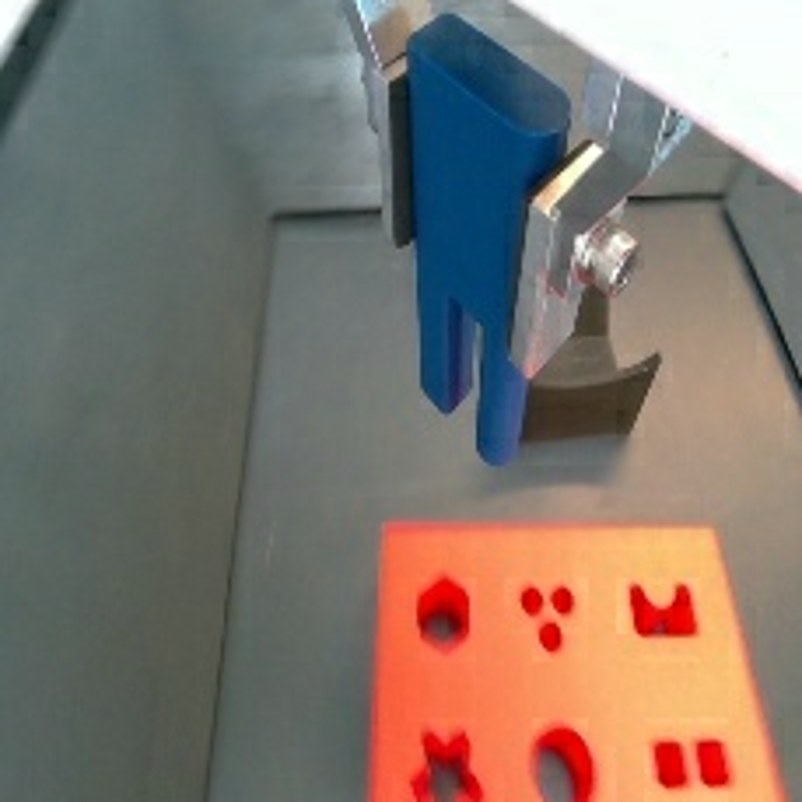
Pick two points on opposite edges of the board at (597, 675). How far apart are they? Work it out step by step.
True size: about 23.2 cm
Opposite edges: (372, 675), (751, 675)
Size in pixels = 751 - 372 = 379 px
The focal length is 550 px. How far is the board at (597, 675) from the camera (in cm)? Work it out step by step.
Depth = focal length * true size / size in pixels = 550 * 23.2 / 379 = 33.7 cm
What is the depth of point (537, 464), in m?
0.457
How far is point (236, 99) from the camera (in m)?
0.563
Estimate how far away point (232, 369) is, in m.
0.463
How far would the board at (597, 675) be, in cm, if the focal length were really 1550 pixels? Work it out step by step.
Depth = focal length * true size / size in pixels = 1550 * 23.2 / 379 = 94.9 cm
